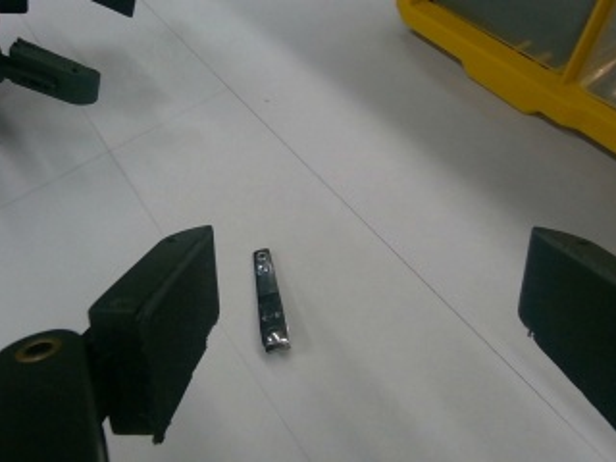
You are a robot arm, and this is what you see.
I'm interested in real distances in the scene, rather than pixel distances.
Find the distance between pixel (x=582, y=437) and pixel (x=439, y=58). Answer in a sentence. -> Measured point to point, pixel (x=582, y=437) and pixel (x=439, y=58) are 24.7 cm apart.
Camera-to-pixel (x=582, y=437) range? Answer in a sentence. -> From the viewpoint of this photo, pixel (x=582, y=437) is 16.2 cm away.
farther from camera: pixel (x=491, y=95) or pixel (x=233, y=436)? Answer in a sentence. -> Out of pixel (x=491, y=95) and pixel (x=233, y=436), the one further from the camera is pixel (x=491, y=95).
